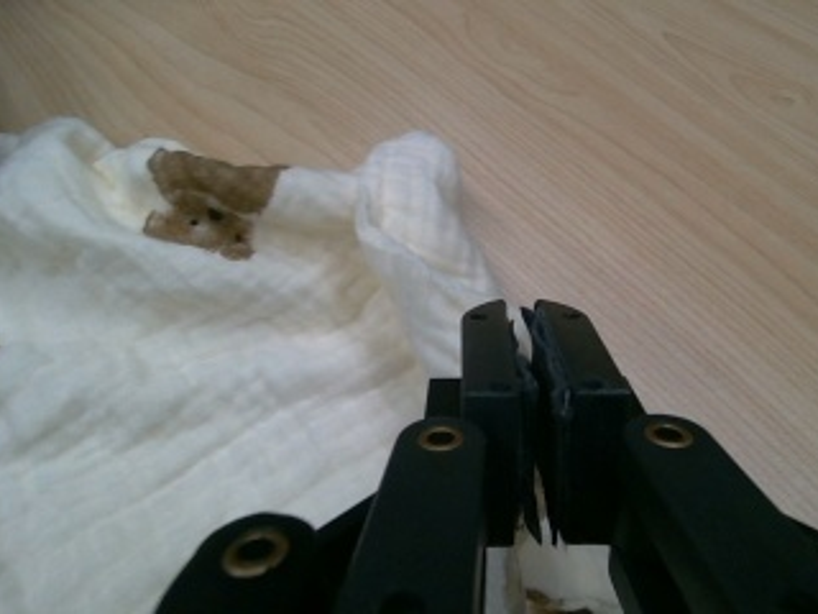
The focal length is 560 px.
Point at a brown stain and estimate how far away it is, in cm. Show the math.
Position in the image: (218, 193)
Opposite edges: (204, 247), (217, 161)
Size in the image = √((217 - 204)² + (247 - 161)²) = 87 px
True size ≈ 2.9 cm
Depth = focal length × true size / size in the image = 560 × 2.9 / 87 = 18.7 cm
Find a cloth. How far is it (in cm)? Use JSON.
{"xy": [216, 321], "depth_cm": 16.8}
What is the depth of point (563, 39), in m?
0.251
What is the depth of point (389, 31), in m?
0.257
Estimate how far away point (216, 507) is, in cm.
13.1
